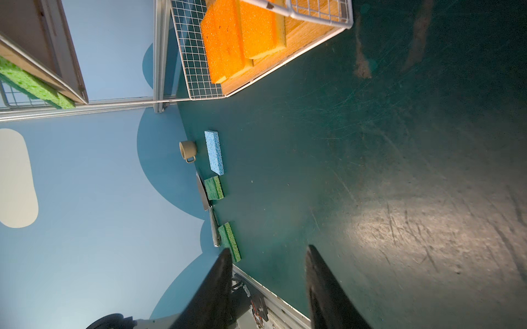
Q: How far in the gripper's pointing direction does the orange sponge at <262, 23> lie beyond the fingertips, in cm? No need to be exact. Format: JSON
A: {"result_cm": 21}
